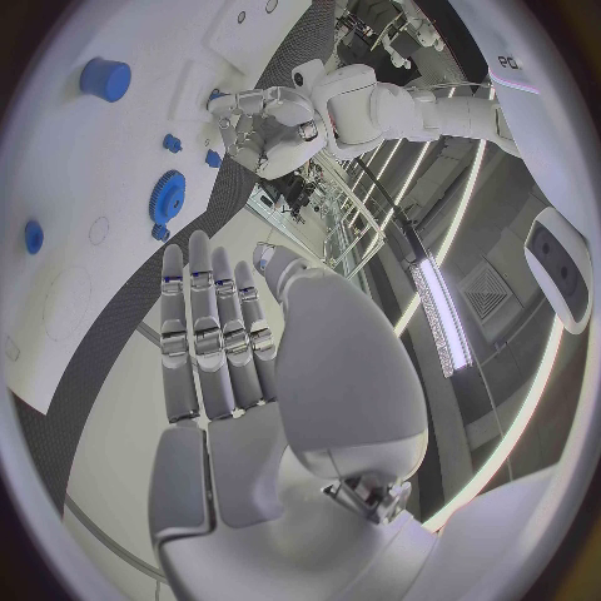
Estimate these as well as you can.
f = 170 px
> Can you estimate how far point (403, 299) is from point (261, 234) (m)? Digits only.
2.14
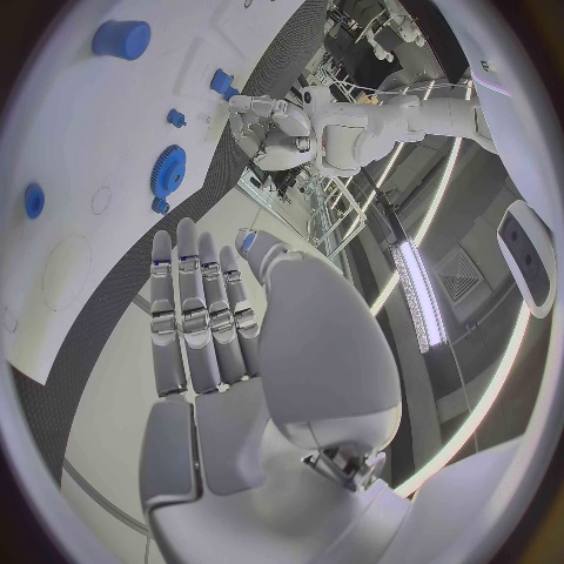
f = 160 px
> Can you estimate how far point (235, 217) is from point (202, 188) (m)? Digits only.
0.87
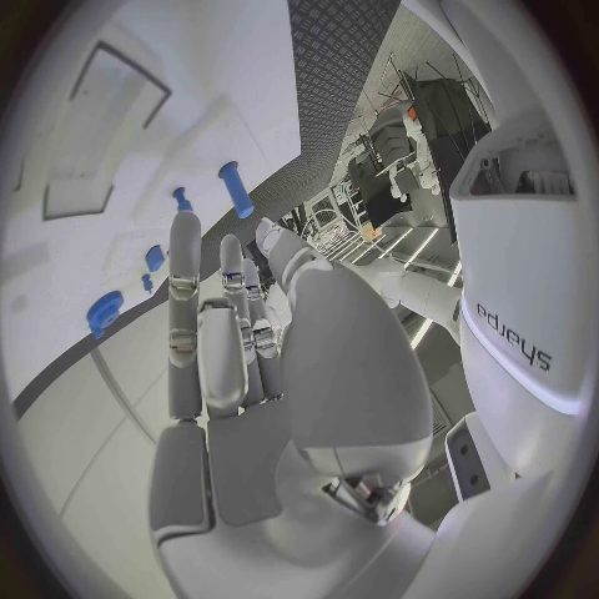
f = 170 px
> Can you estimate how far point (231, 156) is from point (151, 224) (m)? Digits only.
0.09
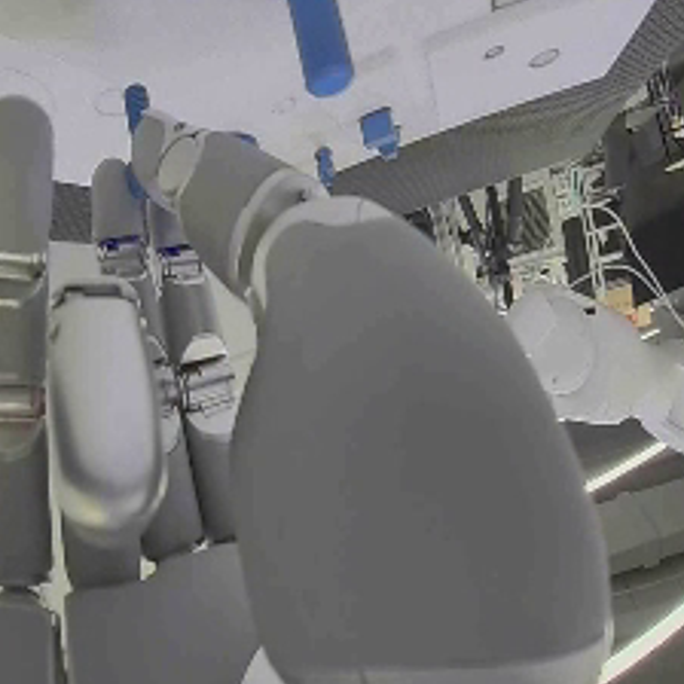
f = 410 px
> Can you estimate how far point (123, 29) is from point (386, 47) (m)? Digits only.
0.13
